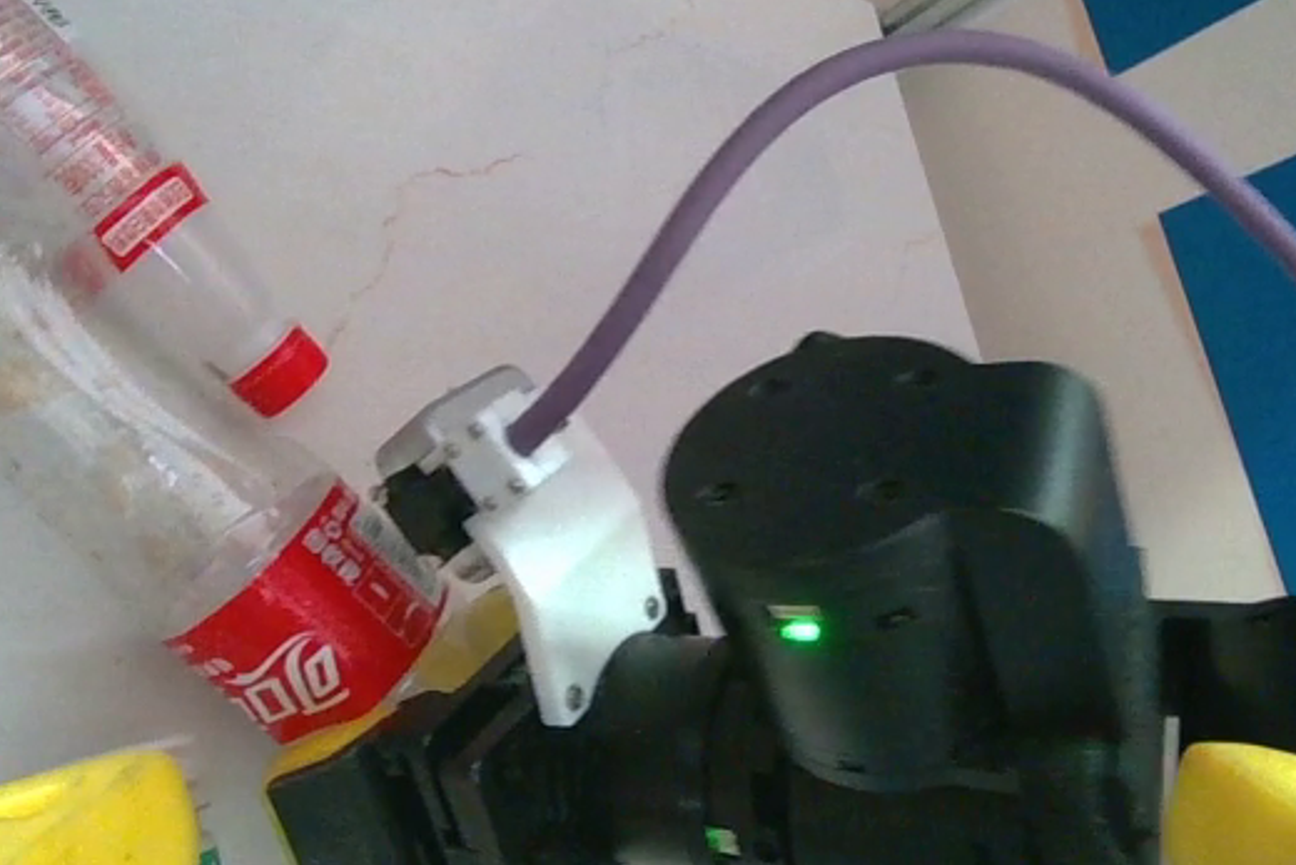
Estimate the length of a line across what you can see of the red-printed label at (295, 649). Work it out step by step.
Physical span ≈ 5.1 cm
Edge pixels: (238, 704), (387, 564)
Span in the image = √((387 - 238)² + (704 - 564)²) = 204 px
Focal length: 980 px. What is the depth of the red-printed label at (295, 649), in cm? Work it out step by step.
Depth = focal length × physical span / span in the image = 980 × 5.1 / 204 = 24.5 cm
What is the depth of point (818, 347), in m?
0.179
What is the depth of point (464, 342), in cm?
39.6
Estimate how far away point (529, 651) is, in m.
0.221
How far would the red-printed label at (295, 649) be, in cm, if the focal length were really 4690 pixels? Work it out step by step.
Depth = focal length × physical span / span in the image = 4690 × 5.1 / 204 = 117.2 cm
